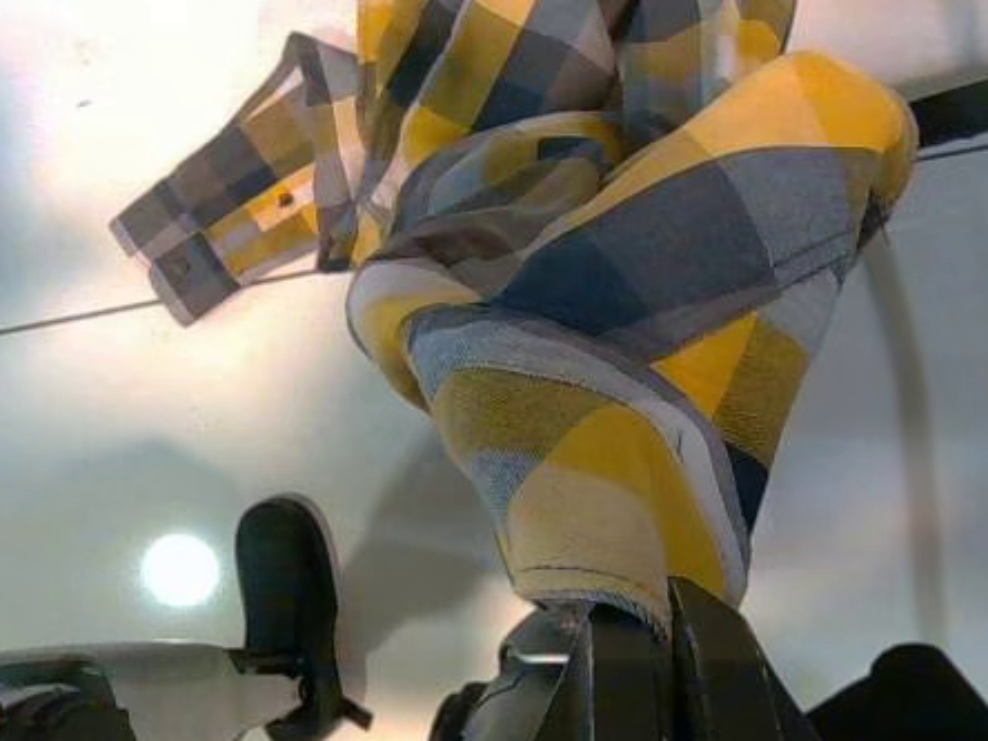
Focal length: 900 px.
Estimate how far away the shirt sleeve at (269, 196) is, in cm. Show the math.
Actual size ≈ 19.0 cm
Endpoints: (167, 305), (354, 108)
Apparent size = √((354 − 167)² + (305 − 108)²) = 272 px
Depth = focal length × actual size ÷ apparent size = 900 × 19.0 ÷ 272 = 62.9 cm
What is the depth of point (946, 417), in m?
0.646
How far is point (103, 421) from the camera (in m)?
0.662
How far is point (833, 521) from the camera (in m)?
0.665
